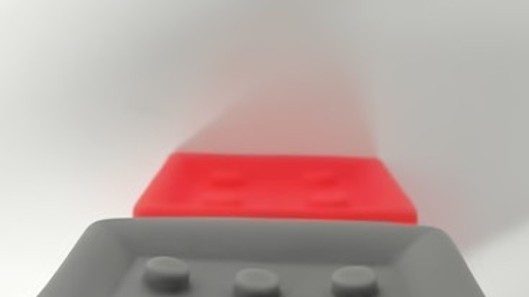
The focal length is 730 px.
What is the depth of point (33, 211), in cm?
19.4
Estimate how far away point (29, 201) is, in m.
0.194
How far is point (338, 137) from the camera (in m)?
0.187
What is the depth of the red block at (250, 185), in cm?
15.9
